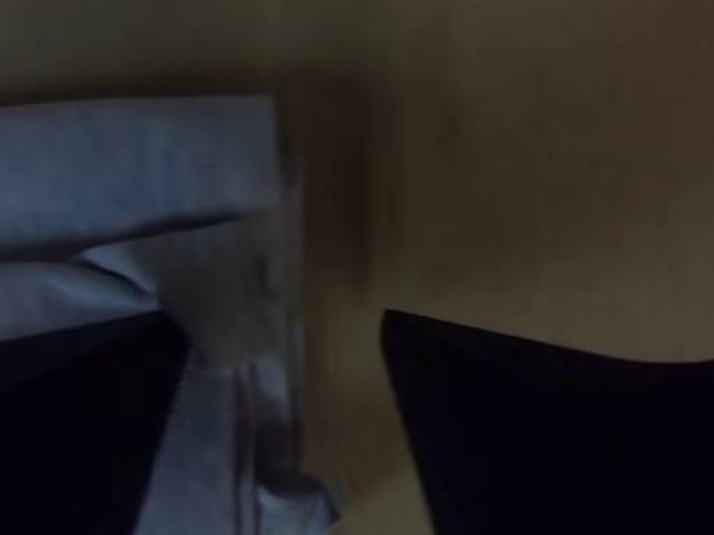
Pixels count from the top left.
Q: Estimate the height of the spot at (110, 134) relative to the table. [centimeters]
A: 2.6
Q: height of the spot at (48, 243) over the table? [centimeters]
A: 2.0
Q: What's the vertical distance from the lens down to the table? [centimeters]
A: 12.5
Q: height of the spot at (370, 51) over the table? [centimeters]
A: 0.0
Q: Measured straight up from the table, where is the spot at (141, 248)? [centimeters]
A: 2.6
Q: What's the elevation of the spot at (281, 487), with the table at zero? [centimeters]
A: 2.3
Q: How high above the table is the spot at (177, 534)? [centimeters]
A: 2.5
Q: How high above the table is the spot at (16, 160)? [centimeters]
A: 1.5
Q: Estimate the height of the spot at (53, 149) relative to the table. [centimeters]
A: 2.0
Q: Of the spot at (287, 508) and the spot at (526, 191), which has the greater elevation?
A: spot at (287, 508)
